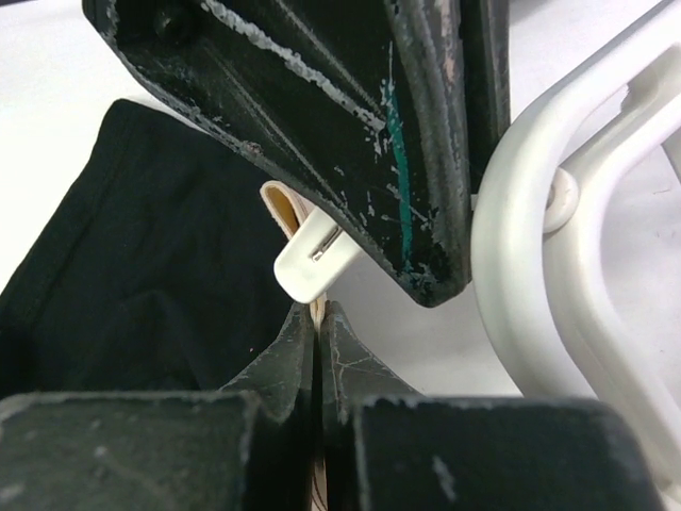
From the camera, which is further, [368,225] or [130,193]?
[130,193]

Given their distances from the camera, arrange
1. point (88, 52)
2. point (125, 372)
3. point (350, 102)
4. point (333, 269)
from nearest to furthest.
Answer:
1. point (350, 102)
2. point (333, 269)
3. point (125, 372)
4. point (88, 52)

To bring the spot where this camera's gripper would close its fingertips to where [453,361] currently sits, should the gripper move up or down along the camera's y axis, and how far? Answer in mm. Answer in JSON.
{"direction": "down", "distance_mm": 29}

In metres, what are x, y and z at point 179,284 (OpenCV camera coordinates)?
(-0.074, 0.013, 0.208)

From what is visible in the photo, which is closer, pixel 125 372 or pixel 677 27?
pixel 677 27

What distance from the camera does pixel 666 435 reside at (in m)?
0.080

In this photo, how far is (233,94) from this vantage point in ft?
0.283

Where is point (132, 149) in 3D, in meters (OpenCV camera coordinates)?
(-0.102, -0.052, 0.221)

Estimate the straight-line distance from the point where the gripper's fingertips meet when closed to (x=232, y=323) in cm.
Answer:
6.9

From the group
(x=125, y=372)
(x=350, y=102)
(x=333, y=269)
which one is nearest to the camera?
(x=350, y=102)

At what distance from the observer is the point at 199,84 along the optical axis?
0.283 ft

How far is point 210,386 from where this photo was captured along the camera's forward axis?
0.639 ft

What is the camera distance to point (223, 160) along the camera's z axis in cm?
21.9

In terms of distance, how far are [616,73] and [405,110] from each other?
35 mm

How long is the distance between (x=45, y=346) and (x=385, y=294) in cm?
15.5

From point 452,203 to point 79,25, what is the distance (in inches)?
10.21

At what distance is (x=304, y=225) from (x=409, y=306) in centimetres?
11.0

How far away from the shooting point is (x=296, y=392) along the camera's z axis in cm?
7.6

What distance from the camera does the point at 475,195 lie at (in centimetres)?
7.9

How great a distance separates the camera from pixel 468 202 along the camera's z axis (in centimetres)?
7.6

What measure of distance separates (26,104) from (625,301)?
30.9cm

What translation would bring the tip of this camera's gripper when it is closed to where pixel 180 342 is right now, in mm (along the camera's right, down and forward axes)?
(-64, 21, 52)

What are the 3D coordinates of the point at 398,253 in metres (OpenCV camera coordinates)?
(0.011, 0.000, 0.086)

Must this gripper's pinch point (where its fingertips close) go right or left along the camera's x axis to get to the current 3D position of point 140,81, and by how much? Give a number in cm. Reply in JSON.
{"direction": "left", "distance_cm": 3.1}

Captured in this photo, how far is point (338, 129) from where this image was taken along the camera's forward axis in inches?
3.08

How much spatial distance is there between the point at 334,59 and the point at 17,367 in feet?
0.670
